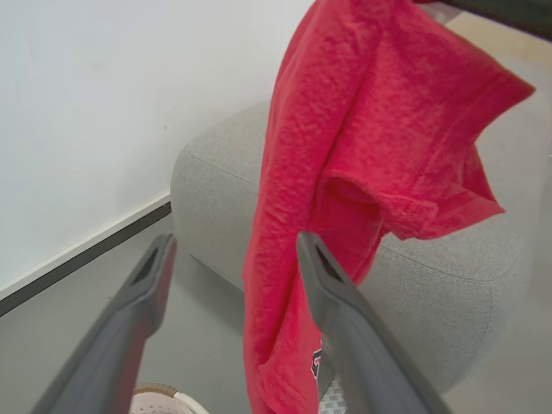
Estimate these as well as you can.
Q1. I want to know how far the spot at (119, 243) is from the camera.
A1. 30.2 in

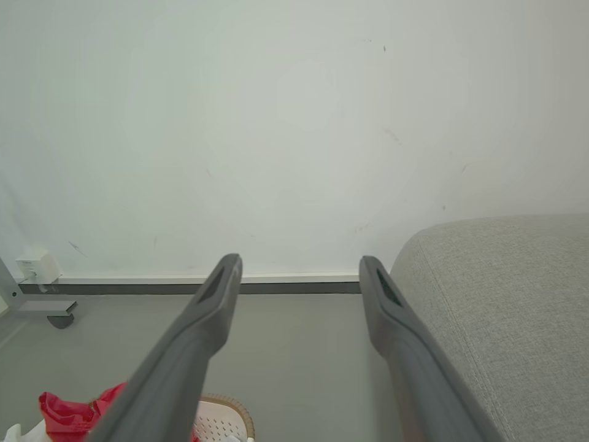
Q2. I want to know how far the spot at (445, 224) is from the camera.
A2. 18.6 in

